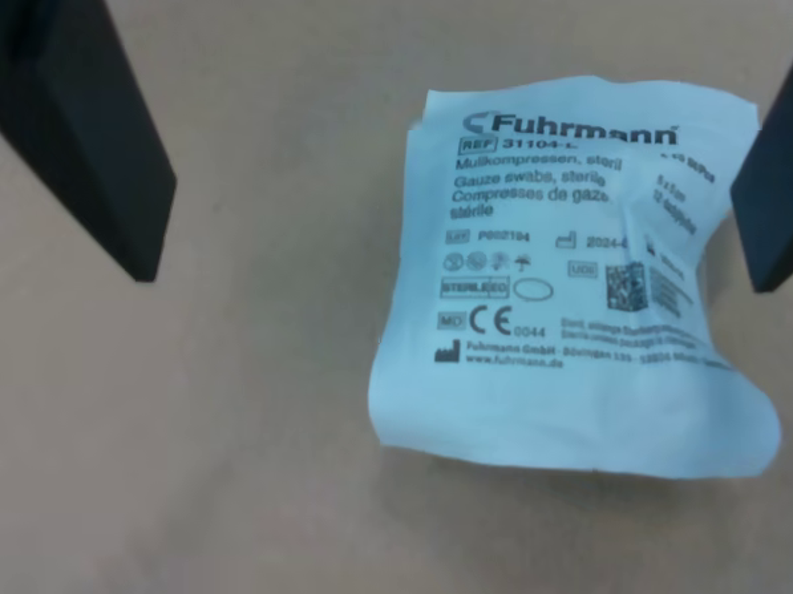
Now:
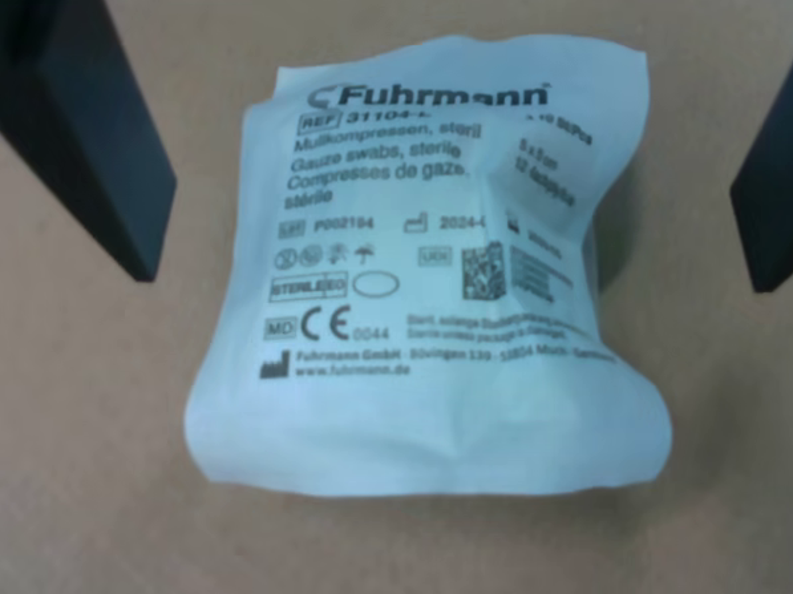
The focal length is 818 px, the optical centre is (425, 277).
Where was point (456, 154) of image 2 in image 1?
[601, 183]
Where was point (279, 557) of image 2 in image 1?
[420, 513]
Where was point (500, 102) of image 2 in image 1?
[634, 140]
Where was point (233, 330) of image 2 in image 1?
[406, 319]
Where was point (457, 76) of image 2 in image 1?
[592, 112]
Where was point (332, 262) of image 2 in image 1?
[495, 268]
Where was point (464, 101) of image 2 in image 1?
[602, 136]
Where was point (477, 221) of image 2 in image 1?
[619, 242]
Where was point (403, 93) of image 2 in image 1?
[547, 125]
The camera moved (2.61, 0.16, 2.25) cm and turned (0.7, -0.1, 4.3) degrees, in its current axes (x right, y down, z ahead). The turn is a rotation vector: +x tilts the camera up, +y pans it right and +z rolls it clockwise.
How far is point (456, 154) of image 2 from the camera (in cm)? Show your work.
Match in image 1: (601, 183)
Lens distortion: small
Without the rotation = (601, 183) rotated by (-0.7, 0.1, -4.3) degrees = (595, 180)
Disparity in x = 595 − 456 = 139 px
Pixels from centre = 595 − 425 = 170 px
Depth = (focal length × move right − pixels from centre × move ahead) ÷ disparity = (818 × 2.61 − 170 × 2.25) ÷ 139 = (2134.98 − 382.5) ÷ 139 = 1752.48 ÷ 139 = 12.6 cm
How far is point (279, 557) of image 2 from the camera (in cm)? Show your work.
Match in image 1: (420, 513)
Lens distortion: small
Without the rotation = (420, 513) rotated by (-0.7, 0.1, -4.3) degrees = (440, 524)
Disparity in x = 440 − 279 = 161 px
Pixels from centre = 440 − 425 = 15 px
Depth = (focal length × move right − pixels from centre × move ahead) ÷ disparity = (818 × 2.61 − 15 × 2.25) ÷ 161 = (2134.98 − 33.75) ÷ 161 = 2101.23 ÷ 161 = 13.1 cm
